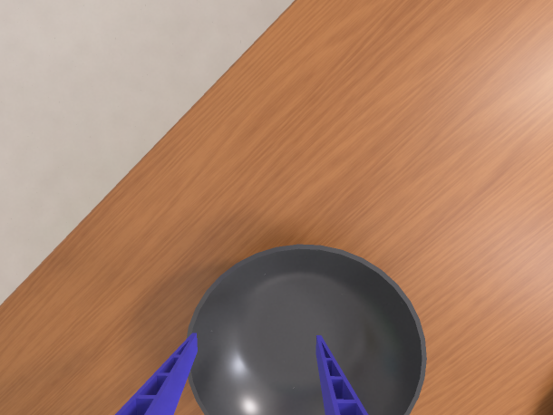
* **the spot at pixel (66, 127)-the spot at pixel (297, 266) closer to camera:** spot at pixel (297, 266)
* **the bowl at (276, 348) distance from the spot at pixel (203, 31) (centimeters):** 108.9
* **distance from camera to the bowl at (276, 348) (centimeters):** 23.5
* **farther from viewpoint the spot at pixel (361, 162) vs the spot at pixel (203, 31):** spot at pixel (203, 31)
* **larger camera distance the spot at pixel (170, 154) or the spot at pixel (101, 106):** spot at pixel (101, 106)
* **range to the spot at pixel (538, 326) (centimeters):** 23.0
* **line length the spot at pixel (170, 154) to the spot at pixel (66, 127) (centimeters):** 111.9
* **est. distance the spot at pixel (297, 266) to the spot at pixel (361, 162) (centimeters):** 8.8
